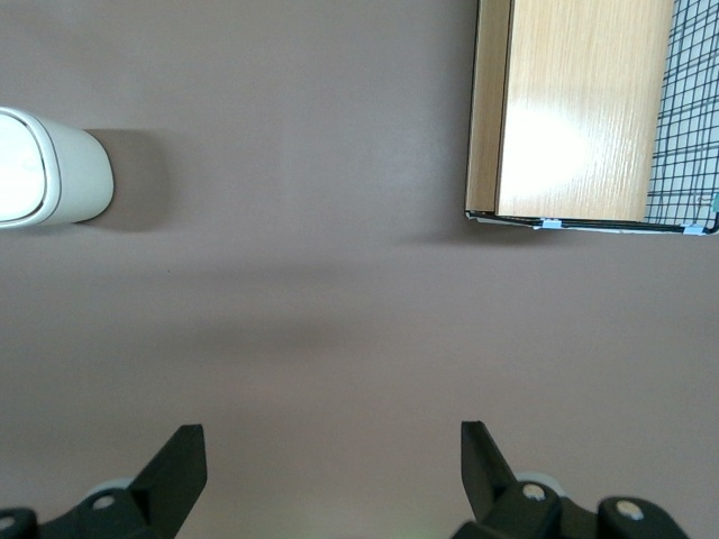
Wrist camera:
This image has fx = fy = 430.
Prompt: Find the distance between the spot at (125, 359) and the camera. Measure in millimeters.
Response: ~645 millimetres

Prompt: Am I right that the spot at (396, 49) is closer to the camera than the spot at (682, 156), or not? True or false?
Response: false

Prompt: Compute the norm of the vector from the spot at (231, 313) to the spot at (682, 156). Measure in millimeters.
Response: ~573 millimetres

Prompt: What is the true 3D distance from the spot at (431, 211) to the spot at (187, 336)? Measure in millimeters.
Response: ~402 millimetres

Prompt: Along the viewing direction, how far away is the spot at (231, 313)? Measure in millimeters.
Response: ~634 millimetres

